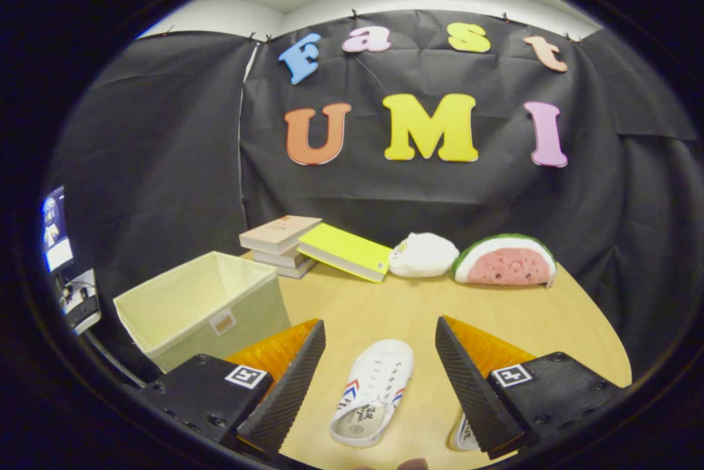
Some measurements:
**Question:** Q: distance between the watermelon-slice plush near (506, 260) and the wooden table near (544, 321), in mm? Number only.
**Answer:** 216

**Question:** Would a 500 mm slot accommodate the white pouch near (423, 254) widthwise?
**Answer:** Yes.

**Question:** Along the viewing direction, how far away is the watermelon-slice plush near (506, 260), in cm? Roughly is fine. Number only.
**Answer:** 52

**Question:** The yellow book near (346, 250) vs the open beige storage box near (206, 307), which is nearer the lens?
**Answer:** open beige storage box

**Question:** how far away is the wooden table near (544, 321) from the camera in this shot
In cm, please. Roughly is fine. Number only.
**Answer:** 35

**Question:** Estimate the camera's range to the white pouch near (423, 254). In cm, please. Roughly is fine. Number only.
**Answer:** 59

